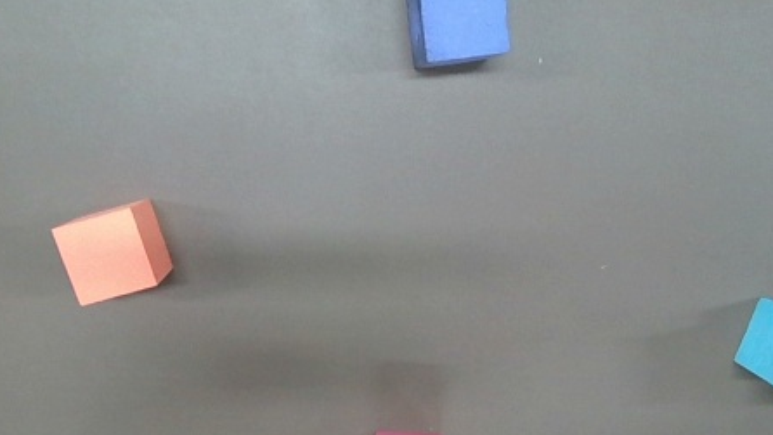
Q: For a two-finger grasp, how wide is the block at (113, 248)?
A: Something like 73 millimeters.
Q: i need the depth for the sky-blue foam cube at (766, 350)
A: It's roughly 563 millimeters from the lens.
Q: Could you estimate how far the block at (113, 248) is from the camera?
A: Close to 482 millimeters.
